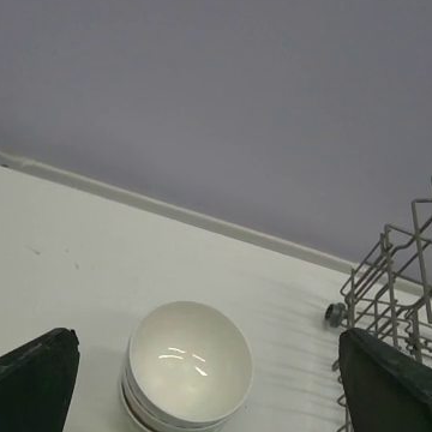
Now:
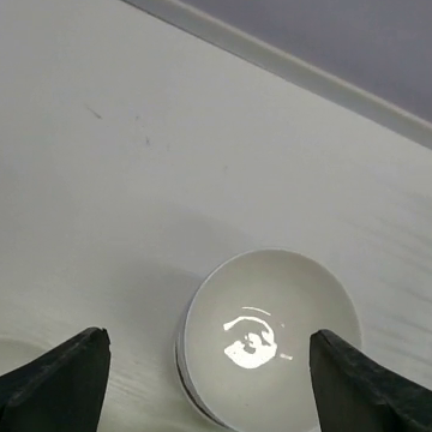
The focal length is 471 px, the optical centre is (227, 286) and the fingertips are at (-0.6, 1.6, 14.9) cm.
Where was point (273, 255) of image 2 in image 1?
[185, 305]
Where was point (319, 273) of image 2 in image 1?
[221, 320]
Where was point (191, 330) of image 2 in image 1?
[135, 359]
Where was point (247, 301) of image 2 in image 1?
[173, 344]
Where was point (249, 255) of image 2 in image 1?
[168, 304]
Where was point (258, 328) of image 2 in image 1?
[184, 364]
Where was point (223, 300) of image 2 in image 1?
[156, 341]
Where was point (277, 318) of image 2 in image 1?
[198, 356]
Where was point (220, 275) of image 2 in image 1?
[149, 319]
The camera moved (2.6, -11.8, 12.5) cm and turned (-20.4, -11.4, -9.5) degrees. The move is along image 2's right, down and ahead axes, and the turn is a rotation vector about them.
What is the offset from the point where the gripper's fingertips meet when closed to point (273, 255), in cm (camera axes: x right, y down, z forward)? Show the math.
In image 1: (185, 305)
Lens distortion: small
Without the rotation = (185, 305) rotated by (20.4, 11.4, 9.5) degrees = (292, 133)
Parallax in y = 133 - 255 = -122 px
Pixels from centre = 133 - 286 = -153 px
Depth = (focal length · move down - pixels from centre · move ahead) / parallax = (471 · (-11.8) - (-153) · 12.5) / (-122) = (-5557.8 - (-1912.5)) / (-122) = -3645.3 / (-122) = 29.9 cm
Right of the camera = (x - centre x) · depth / focal length = (273 - 227) · 29.9 / 471 = 2.9 cm
Down from the camera = (y - centre y) · depth / focal length = (255 - 286) · 29.9 / 471 = -2.0 cm
Offset = (right, down, depth) - fingertips = (2.9, -2.0, 29.9) - (-0.6, 1.6, 14.9) = (3.5, -3.6, 15.0) cm
Between the fingers? no
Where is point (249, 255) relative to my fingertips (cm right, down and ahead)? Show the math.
In image 1: (168, 304)
Lens distortion: small
Without the rotation = (168, 304) rotated by (20.4, 11.4, 9.5) degrees = (274, 129)
Parallax in y = 129 - 255 = -126 px
Pixels from centre = 129 - 286 = -157 px
Depth = (focal length · move down - pixels from centre · move ahead) / parallax = (471 · (-11.8) - (-157) · 12.5) / (-126) = (-5557.8 - (-1962.5)) / (-126) = -3595.3 / (-126) = 28.5 cm
Right of the camera = (x - centre x) · depth / focal length = (249 - 227) · 28.5 / 471 = 1.3 cm
Down from the camera = (y - centre y) · depth / focal length = (255 - 286) · 28.5 / 471 = -1.9 cm
Offset = (right, down, depth) - fingertips = (1.3, -1.9, 28.5) - (-0.6, 1.6, 14.9) = (1.9, -3.5, 13.6) cm
Between the fingers? no
